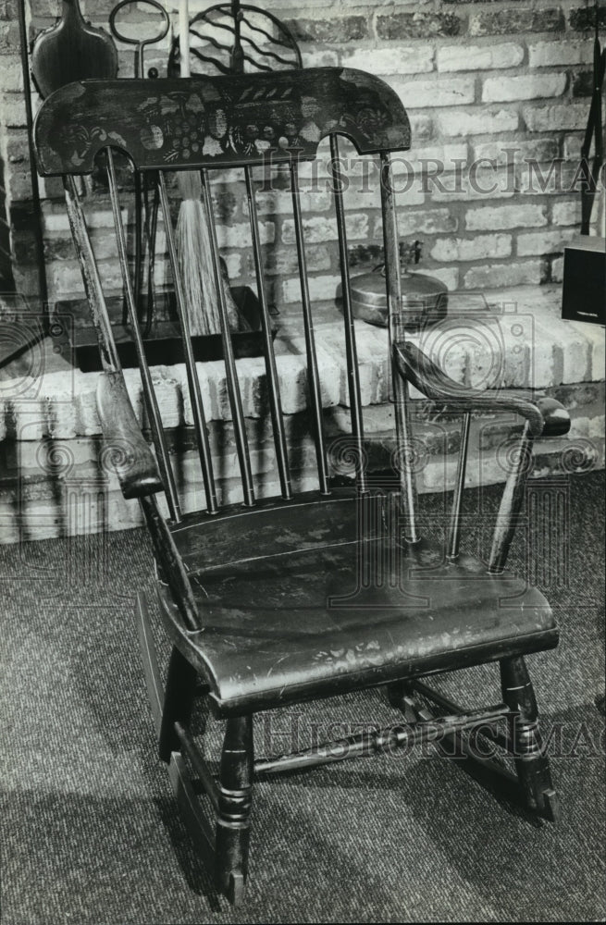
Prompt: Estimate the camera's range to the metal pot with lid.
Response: 2.93 meters

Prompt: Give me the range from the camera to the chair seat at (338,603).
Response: 1.92 meters

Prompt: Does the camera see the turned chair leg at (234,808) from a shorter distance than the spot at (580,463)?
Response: yes

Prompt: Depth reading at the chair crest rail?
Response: 2.10 meters

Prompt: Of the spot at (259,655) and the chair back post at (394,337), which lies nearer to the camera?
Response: the spot at (259,655)

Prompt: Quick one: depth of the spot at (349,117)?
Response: 2.13 meters

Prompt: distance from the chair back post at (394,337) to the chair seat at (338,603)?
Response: 0.43 meters

